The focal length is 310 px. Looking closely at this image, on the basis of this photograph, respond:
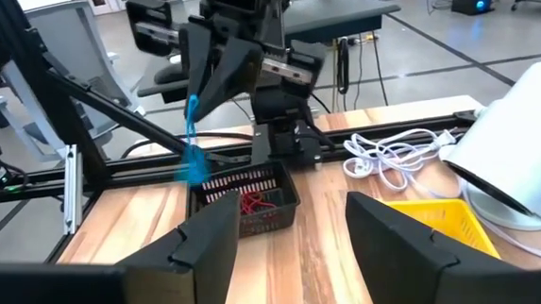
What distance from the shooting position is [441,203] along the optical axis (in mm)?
365

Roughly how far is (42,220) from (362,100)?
2.415m

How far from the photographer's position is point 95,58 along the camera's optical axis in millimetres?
1756

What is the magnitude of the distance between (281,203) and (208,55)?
0.288 metres

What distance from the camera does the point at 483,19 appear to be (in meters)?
3.869

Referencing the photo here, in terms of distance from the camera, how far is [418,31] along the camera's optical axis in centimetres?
385.5

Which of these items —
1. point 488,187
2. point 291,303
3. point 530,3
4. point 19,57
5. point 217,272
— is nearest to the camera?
point 217,272

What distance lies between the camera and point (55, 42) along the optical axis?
5.118ft

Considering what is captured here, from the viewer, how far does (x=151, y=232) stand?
18.68 inches

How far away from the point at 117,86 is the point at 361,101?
5.866ft

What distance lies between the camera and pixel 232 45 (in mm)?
256

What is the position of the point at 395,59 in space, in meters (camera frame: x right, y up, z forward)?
(1.295, 0.957, 3.188)

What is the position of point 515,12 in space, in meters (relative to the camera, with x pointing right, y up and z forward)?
(3.099, 1.759, 3.881)

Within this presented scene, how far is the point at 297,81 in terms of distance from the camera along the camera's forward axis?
300mm

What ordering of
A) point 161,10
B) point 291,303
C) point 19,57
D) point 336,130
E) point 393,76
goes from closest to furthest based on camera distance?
point 161,10
point 291,303
point 19,57
point 336,130
point 393,76

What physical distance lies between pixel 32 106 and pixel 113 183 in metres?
1.261

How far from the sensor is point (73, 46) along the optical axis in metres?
1.642

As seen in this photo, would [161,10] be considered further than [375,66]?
No

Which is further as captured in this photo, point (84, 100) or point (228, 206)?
point (84, 100)

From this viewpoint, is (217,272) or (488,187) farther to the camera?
(488,187)

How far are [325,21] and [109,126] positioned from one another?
1.323 m

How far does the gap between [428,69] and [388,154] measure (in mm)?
2765

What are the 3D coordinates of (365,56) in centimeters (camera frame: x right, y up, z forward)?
(104.1, 104.7, 334.9)
